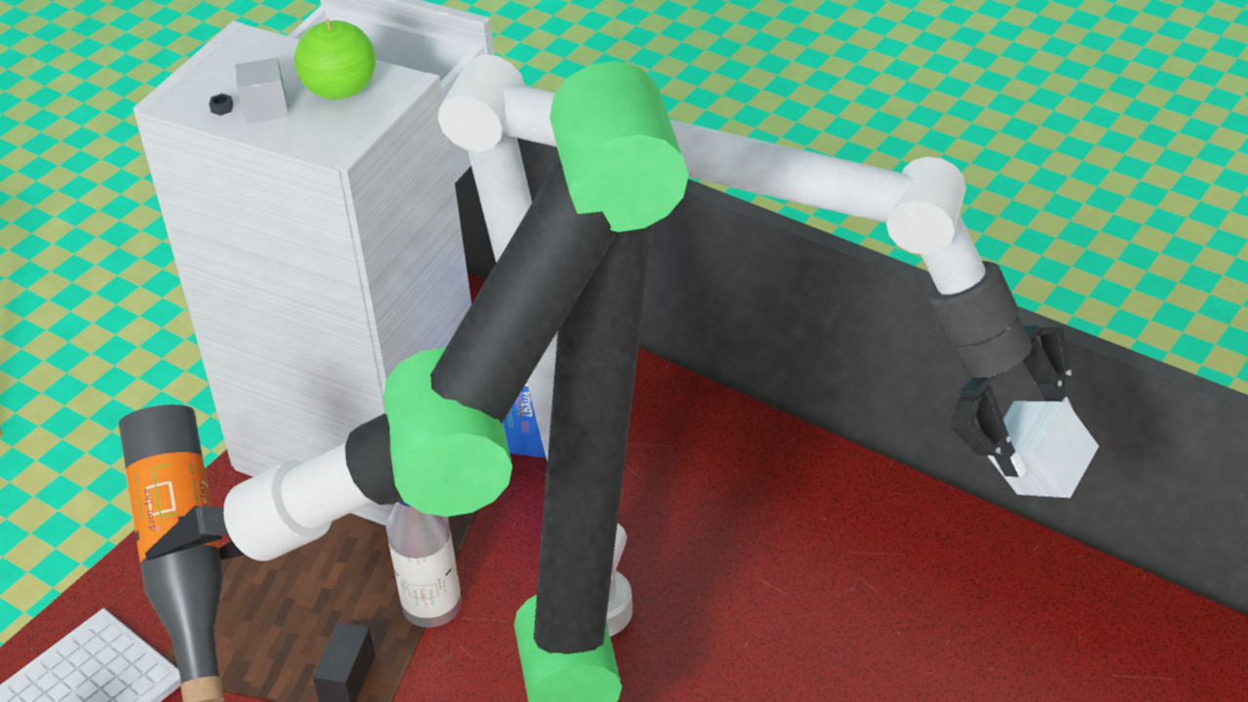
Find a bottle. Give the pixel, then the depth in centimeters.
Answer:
[158,508], 145.7 centimeters

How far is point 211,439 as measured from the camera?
10.550 ft

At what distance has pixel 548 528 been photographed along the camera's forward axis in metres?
1.51

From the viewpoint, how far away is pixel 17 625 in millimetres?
2938

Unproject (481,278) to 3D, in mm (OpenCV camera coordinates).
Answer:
(-171, -87, 2282)

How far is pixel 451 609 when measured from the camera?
189.0 centimetres

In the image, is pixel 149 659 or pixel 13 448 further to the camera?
pixel 13 448

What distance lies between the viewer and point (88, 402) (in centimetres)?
329.8

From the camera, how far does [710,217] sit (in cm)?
199.7

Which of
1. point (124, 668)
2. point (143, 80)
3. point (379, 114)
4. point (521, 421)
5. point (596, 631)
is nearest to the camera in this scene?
point (596, 631)

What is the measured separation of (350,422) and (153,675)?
1.014ft

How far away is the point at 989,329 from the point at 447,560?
0.62 m

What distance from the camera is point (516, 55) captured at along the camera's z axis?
401.1cm

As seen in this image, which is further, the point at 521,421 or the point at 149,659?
the point at 521,421

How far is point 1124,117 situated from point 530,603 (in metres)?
2.45

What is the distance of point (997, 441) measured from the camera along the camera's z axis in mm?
1529

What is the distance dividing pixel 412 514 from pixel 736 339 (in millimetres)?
466

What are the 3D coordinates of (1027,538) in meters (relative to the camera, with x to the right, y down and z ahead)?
(0.411, 0.191, 1.940)
